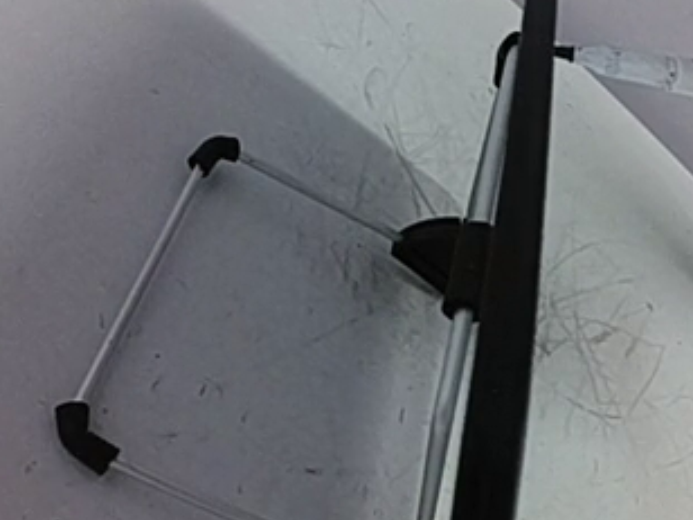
Query: How far does pixel 239,84 lie from the point of view of this shot?
a. 381 mm
b. 206 mm
Result: a.
Query: Let me know the depth of pixel 419,298.
a. 367 mm
b. 640 mm
Result: a.
Query: From the camera, how far is pixel 325,395?
a. 742 mm
b. 307 mm
c. 477 mm
d. 1155 mm
Result: b.
Query: Compute the depth of pixel 543,84 in camera coordinates.
a. 106 mm
b. 166 mm
Result: a.
Query: If I'm looking through this camera, how far away is pixel 559,86?
a. 362 mm
b. 588 mm
Result: b.
Query: What's the depth of pixel 383,377 in this frame?
a. 199 mm
b. 327 mm
Result: b.
Query: Please compute the straight-line distance between pixel 325,395 and pixel 295,124.
a. 31 mm
b. 68 mm
c. 149 mm
Result: c.
Query: Estimate the distance between the camera and pixel 295,124.
a. 235 mm
b. 1061 mm
c. 642 mm
d. 388 mm
Result: d.
